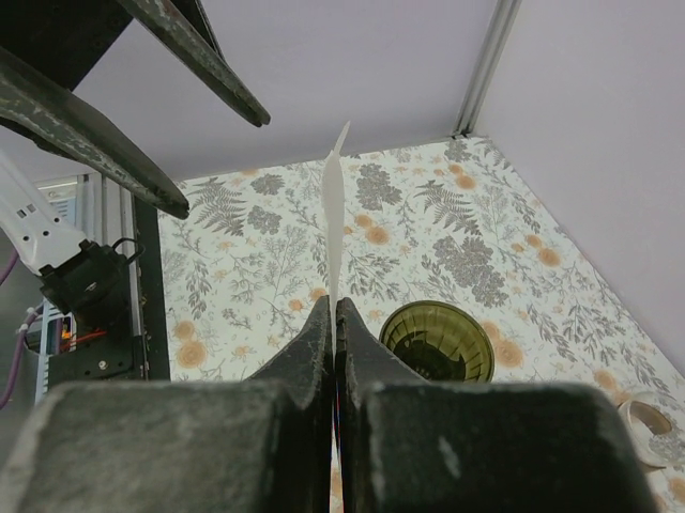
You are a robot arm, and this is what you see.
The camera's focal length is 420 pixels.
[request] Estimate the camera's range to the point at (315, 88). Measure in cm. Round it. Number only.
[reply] 78
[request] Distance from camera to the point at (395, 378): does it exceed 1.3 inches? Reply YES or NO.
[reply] YES
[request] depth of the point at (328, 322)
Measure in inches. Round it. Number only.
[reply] 5
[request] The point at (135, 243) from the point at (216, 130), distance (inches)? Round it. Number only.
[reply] 10
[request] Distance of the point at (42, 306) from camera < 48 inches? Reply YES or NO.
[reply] YES
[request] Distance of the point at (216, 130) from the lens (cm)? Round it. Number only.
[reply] 78
